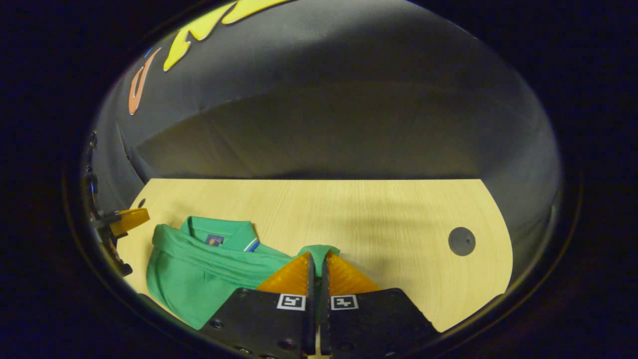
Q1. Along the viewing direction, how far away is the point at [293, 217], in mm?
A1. That's 224mm.

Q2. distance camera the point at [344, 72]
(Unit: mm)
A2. The point at [344, 72] sits about 132mm away.

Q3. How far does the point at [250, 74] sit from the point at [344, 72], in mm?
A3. I'd say 114mm.

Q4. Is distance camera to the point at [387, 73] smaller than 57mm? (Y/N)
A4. N

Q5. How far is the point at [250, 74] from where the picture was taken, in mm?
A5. Estimated at 137mm.

